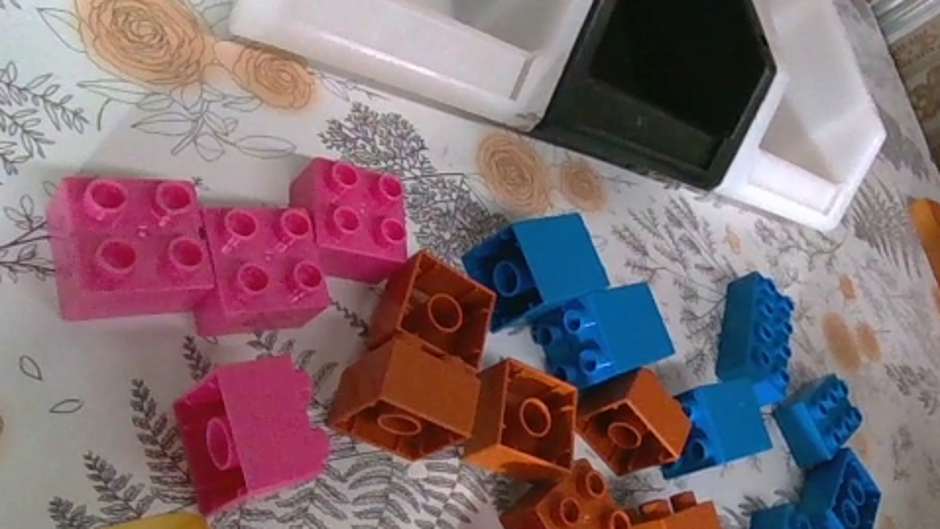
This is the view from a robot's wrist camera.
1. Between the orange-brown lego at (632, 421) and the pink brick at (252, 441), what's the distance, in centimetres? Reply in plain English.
As the crow flies, the orange-brown lego at (632, 421) to the pink brick at (252, 441) is 14.3 cm.
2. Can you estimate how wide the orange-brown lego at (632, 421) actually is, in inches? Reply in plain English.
The orange-brown lego at (632, 421) is roughly 1.5 in across.
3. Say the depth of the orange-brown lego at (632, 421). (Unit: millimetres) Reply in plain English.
From the lens, the orange-brown lego at (632, 421) is about 282 mm away.
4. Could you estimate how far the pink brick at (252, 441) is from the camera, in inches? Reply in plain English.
The distance between the lens and the pink brick at (252, 441) is 7.0 in.
